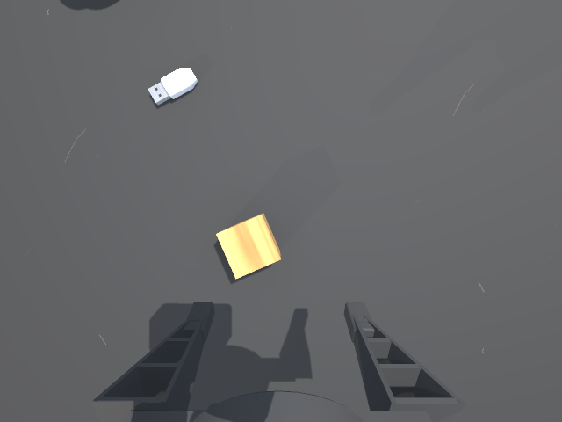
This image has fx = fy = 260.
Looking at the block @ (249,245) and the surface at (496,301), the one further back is the surface at (496,301).
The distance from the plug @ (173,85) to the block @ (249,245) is 0.132 meters.
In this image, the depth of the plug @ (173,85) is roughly 0.191 meters.
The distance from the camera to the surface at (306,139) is 0.205 meters.
